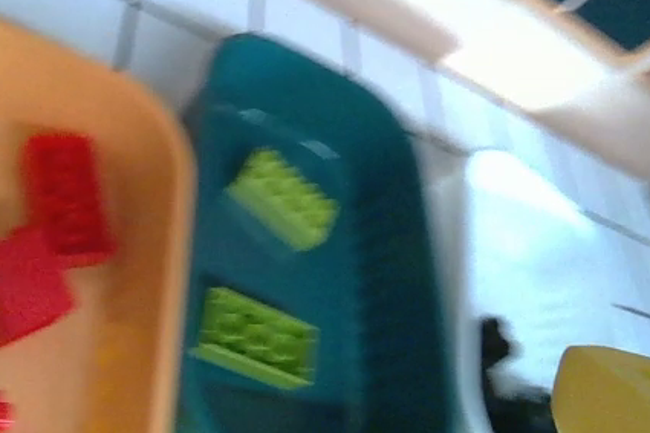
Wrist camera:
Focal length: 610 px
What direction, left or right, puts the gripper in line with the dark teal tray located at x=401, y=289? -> Right
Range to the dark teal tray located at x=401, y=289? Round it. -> Roughly 14 inches
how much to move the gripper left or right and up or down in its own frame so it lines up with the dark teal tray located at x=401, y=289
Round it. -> Right: 4 inches and down: 6 inches
